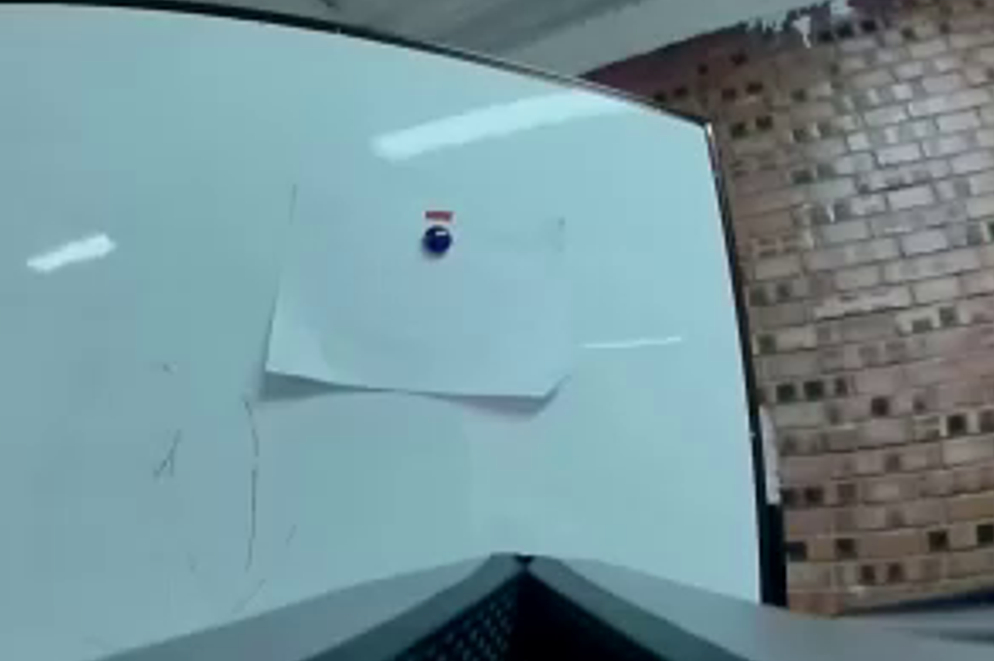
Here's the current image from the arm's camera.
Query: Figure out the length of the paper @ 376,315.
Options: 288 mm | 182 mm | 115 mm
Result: 288 mm
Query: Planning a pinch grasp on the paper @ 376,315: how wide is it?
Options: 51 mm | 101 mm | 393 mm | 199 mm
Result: 199 mm
